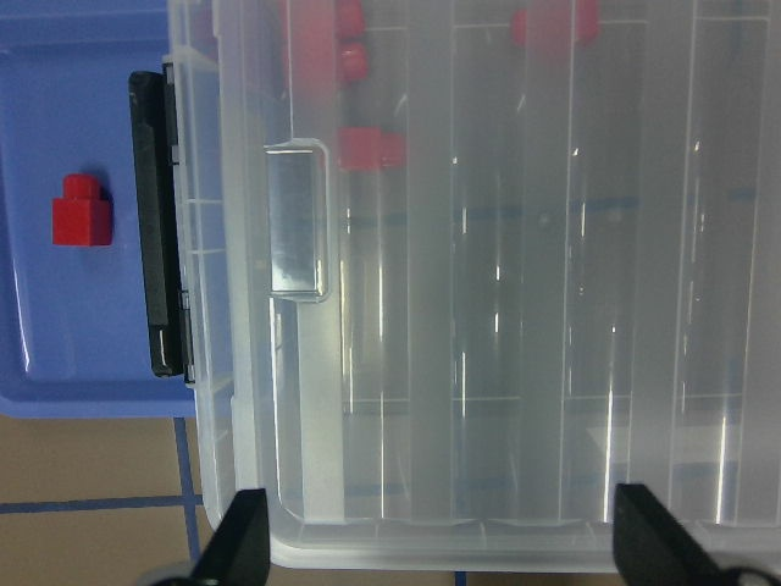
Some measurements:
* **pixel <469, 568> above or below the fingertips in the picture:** below
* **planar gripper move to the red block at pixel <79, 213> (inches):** left: 10 / up: 4
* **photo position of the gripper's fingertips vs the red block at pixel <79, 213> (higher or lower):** lower
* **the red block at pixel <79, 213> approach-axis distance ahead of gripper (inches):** 12
